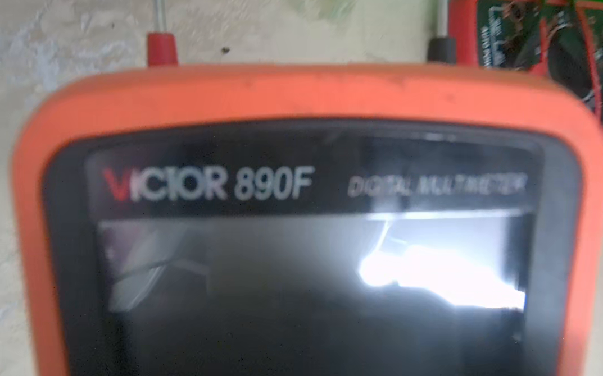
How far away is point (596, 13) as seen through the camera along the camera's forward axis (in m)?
0.24

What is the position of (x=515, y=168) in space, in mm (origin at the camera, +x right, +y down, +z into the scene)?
(32, -3, 55)

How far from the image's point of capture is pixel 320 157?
2.12 inches

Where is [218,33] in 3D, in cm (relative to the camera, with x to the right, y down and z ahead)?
(-4.7, -8.2, 21.1)

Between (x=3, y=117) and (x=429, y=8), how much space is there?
0.25 m

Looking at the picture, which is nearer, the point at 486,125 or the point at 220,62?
the point at 486,125

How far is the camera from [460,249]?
5.8 cm

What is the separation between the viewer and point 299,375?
6.2cm

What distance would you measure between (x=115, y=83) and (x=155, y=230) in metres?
0.02

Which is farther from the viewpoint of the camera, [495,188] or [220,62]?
[220,62]

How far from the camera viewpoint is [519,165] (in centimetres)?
5.5

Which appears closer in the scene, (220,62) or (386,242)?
(386,242)

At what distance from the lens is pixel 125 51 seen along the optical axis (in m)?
0.20

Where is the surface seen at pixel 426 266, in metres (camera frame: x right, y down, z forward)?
(0.019, 0.011, 0.059)

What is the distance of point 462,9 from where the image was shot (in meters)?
0.21

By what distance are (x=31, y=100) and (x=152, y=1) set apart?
7.7 centimetres

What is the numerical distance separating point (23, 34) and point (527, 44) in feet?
0.88

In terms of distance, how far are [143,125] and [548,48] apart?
0.25 meters

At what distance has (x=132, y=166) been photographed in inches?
2.11

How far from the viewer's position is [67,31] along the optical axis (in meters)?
0.19

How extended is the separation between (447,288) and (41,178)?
0.06m
